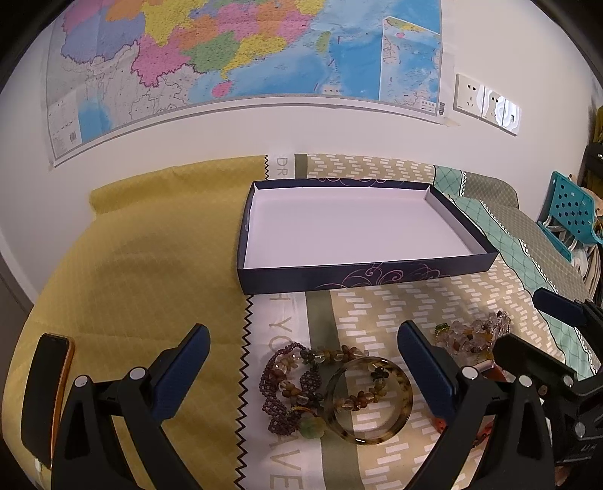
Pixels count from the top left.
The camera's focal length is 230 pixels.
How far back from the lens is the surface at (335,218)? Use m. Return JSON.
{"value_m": 0.297}
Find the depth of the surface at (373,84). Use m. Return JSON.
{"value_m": 0.312}
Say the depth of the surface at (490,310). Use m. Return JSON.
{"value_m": 0.185}
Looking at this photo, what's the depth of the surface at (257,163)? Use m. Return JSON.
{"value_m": 0.378}
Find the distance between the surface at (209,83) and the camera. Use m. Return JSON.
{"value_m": 0.287}
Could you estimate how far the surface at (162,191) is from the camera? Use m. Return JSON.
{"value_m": 0.372}
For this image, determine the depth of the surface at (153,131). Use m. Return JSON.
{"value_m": 0.323}
